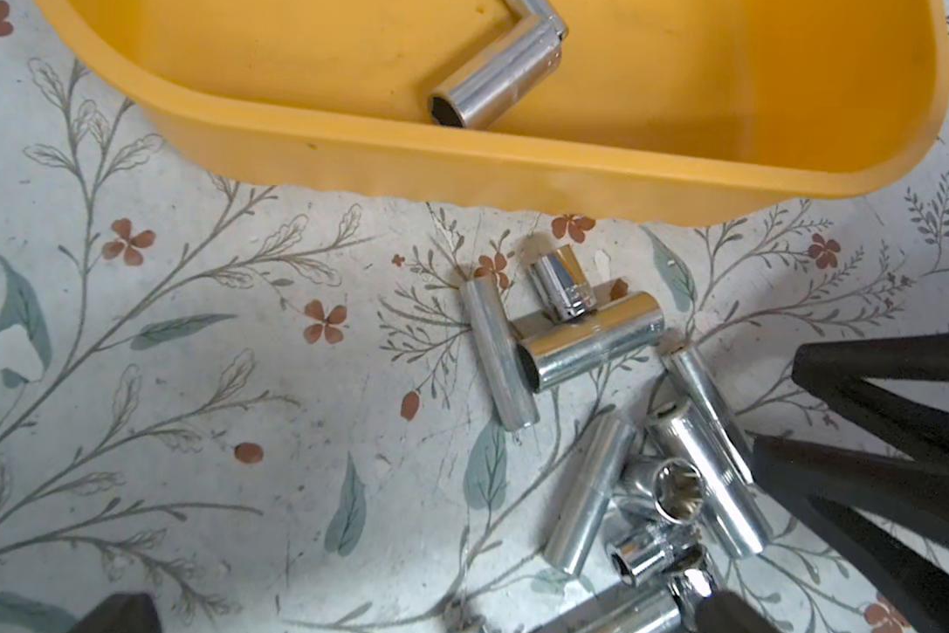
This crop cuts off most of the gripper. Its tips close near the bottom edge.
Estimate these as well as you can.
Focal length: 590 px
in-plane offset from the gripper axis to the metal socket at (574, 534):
Right 1.6 inches, then down 2.2 inches.
